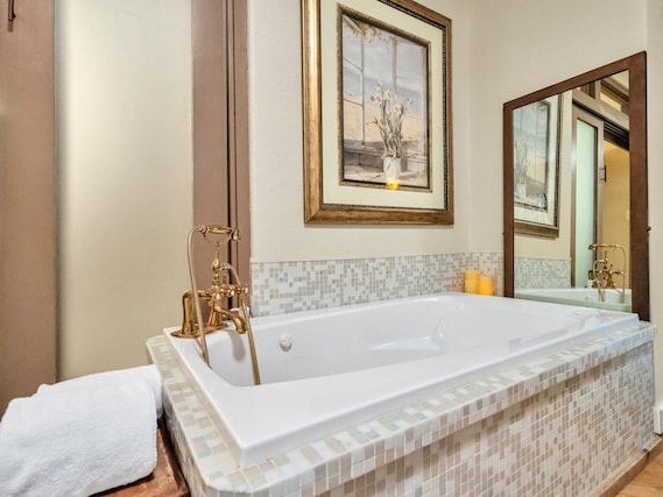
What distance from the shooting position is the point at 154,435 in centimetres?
70

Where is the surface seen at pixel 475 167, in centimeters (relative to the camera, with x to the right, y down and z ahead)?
(93, -52, 217)

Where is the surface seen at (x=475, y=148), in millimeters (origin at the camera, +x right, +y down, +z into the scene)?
(923, -641, 2161)

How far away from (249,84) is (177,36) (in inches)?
13.0

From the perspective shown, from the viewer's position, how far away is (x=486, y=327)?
1.67 metres

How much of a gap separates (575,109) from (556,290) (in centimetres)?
93

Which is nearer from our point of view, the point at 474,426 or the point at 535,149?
the point at 474,426

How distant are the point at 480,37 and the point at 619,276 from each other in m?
1.59

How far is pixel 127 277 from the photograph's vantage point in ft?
4.30

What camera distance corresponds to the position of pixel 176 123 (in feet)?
4.56

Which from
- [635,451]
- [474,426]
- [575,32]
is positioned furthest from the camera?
[575,32]

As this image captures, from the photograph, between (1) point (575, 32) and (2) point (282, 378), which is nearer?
(2) point (282, 378)

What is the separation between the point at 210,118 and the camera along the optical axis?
1.44 metres

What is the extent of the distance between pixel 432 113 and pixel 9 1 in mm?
1883

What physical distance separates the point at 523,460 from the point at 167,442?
0.87 metres

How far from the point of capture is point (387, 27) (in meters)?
1.80

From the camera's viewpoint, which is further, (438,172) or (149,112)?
(438,172)

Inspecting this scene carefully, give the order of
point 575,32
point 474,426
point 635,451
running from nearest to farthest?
point 474,426 → point 635,451 → point 575,32

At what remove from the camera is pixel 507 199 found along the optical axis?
1.97m

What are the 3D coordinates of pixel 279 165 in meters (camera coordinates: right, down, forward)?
(-0.23, -0.37, 1.51)

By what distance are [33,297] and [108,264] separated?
24 centimetres

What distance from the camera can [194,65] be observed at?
1415mm

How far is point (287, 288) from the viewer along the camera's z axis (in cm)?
153
